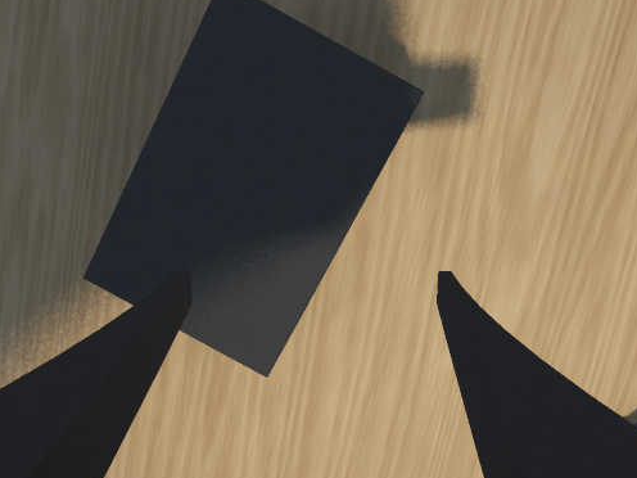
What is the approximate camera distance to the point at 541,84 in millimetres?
331

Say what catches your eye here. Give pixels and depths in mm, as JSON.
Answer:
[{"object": "box", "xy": [252, 175], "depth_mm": 263}]

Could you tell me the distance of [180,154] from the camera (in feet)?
0.870

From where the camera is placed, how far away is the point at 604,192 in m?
0.335

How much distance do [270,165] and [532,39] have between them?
173mm

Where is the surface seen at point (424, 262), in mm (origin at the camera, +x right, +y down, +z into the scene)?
(64, 14, 356)

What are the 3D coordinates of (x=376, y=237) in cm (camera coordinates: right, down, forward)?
(3.5, -0.1, 35.7)

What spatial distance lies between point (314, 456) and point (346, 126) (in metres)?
0.229

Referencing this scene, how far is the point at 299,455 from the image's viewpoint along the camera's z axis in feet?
1.268

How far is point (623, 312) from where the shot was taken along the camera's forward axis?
345mm

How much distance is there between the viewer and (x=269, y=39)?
0.252m

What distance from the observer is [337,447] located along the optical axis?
1.254 feet

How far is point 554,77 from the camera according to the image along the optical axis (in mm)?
330
